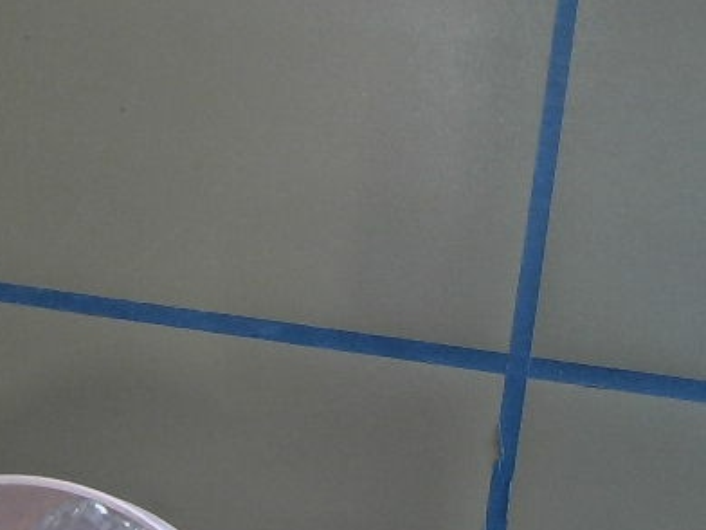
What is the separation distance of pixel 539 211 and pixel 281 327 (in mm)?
138

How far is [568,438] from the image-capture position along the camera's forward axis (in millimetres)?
378

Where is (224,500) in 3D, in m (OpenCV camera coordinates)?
(-0.061, 0.112, 0.396)

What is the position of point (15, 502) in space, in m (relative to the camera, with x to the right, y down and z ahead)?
(-0.136, 0.096, 0.339)

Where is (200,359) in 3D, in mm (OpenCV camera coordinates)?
(-75, 47, 412)

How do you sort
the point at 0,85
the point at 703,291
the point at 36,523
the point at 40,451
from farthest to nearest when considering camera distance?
the point at 0,85 → the point at 40,451 → the point at 703,291 → the point at 36,523

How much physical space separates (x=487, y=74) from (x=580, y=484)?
0.205 m

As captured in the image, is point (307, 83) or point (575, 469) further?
point (307, 83)

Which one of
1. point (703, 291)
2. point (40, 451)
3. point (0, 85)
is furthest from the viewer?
point (0, 85)

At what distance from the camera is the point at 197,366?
0.412 meters

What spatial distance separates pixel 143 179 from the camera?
0.437 m

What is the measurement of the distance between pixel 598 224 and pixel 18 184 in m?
0.297

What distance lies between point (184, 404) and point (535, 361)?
0.171 m

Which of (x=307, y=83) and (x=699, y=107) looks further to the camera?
(x=307, y=83)

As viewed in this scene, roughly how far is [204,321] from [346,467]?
10.1cm

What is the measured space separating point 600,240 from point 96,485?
27.1 centimetres

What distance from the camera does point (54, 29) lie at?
18.23 inches

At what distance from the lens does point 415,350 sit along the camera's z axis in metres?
0.397

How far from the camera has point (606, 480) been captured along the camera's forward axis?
37.2 cm

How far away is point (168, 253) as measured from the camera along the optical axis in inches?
16.79

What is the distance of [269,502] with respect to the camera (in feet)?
1.287

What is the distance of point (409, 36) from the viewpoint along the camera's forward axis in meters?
0.432

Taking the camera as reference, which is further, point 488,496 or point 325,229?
point 325,229
